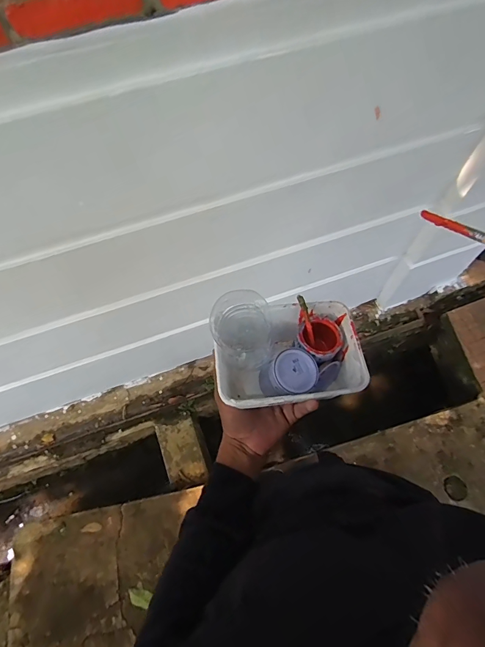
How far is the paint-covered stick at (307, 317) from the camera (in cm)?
47.5
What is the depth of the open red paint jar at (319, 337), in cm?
49.2
